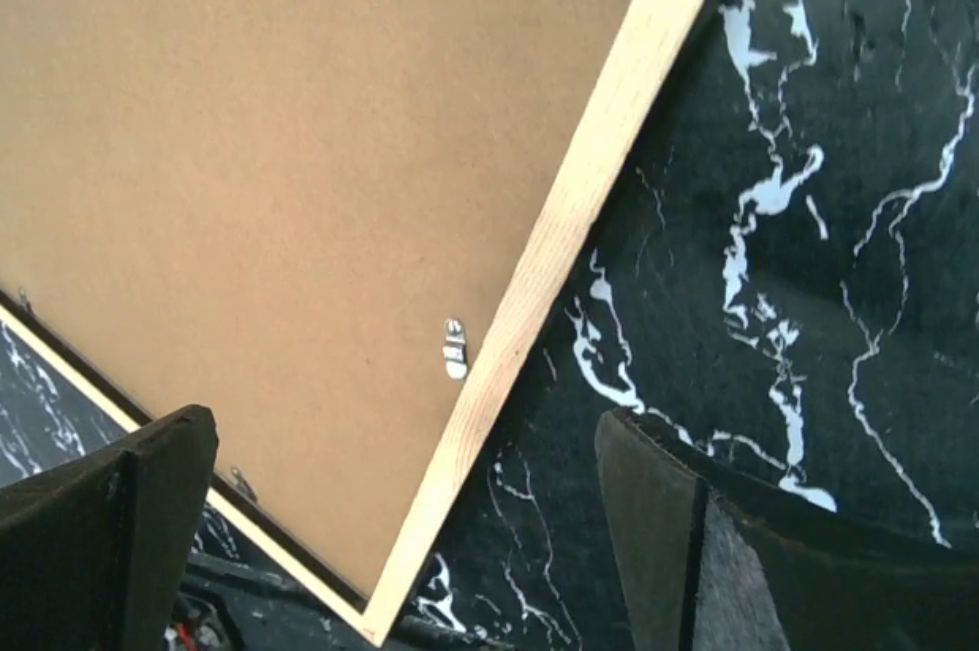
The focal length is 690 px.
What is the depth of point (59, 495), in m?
0.092
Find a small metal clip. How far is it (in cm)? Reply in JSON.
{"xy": [457, 357], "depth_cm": 24.6}
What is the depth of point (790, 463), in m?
0.204
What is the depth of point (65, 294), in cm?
39.3
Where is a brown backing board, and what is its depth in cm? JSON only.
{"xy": [261, 152], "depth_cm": 25.7}
